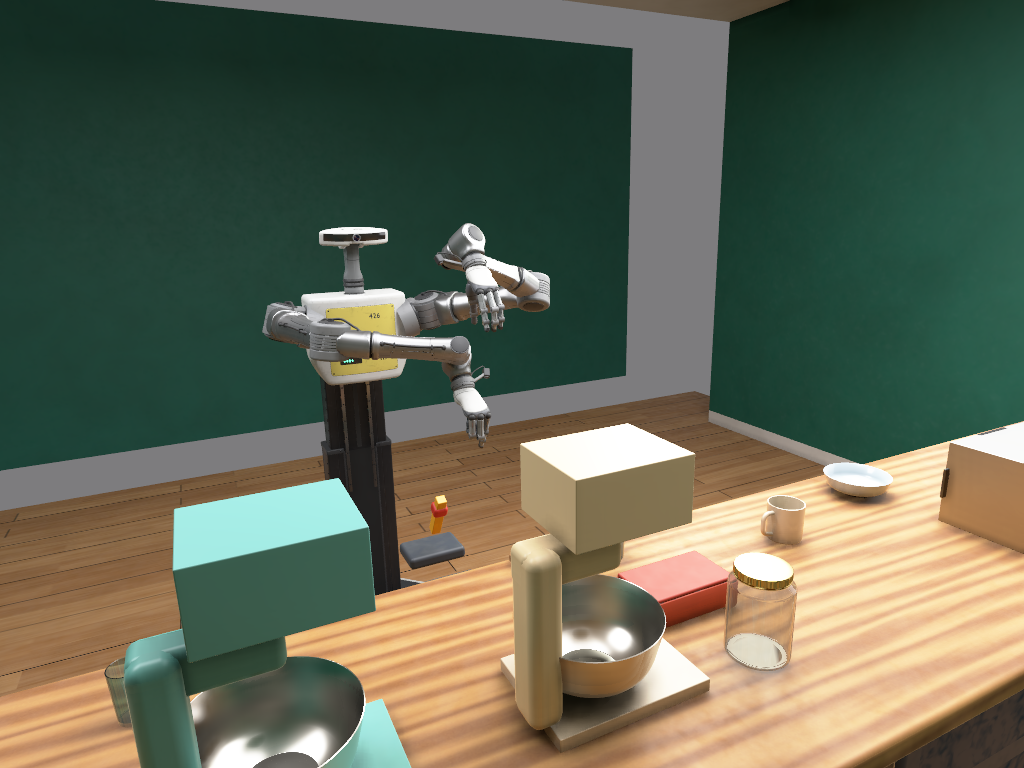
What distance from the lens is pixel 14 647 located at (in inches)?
108.94

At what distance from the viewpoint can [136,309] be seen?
16.158ft

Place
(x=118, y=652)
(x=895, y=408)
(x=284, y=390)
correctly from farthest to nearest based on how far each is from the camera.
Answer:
(x=284, y=390) → (x=895, y=408) → (x=118, y=652)

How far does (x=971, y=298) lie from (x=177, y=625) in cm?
423.2

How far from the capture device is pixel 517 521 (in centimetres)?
378.7

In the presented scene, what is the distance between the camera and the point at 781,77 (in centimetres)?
439.4

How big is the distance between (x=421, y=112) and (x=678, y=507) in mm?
5218

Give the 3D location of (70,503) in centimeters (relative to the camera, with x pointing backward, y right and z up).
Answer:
(-417.9, -279.6, -75.7)

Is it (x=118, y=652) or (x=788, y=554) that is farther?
(x=118, y=652)

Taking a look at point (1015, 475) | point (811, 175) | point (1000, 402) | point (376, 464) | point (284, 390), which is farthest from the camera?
point (284, 390)

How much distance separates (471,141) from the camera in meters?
5.77

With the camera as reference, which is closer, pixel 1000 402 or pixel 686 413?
pixel 1000 402

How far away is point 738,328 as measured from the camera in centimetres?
503.7

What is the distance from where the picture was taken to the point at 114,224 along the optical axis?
4.75 meters

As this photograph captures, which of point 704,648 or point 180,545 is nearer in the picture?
point 180,545

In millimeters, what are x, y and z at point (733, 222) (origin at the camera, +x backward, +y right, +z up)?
(-4942, 1659, 1210)

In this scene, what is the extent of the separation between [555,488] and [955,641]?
0.89 metres

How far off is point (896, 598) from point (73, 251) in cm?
529.8

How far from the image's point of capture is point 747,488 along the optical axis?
4156mm

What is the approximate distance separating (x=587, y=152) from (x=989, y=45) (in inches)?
136.88

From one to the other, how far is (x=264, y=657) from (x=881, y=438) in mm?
4162

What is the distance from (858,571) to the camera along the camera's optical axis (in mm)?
1512

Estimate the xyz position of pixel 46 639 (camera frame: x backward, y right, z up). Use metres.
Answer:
(-2.815, -1.986, -1.090)
